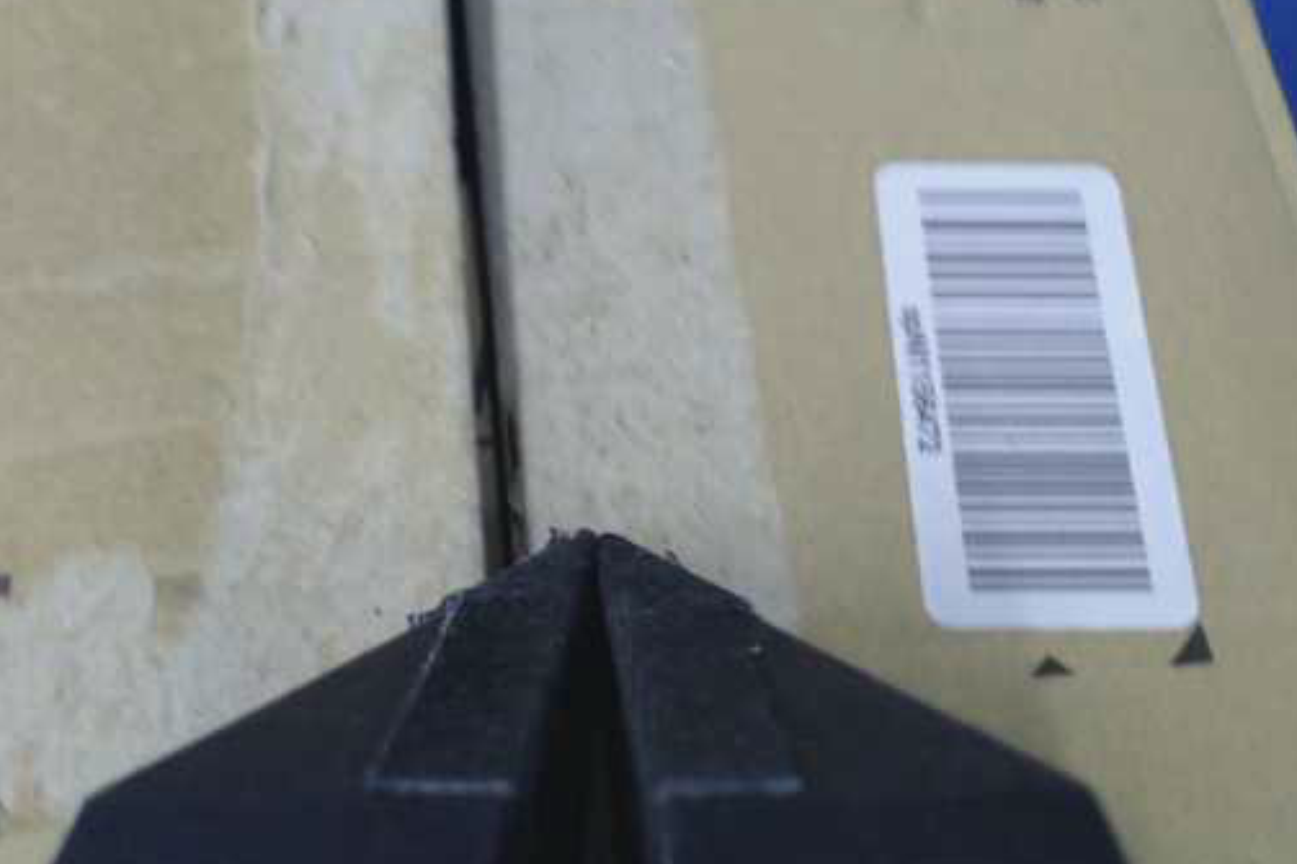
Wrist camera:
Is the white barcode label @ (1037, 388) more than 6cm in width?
no
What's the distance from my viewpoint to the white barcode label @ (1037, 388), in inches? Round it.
7in
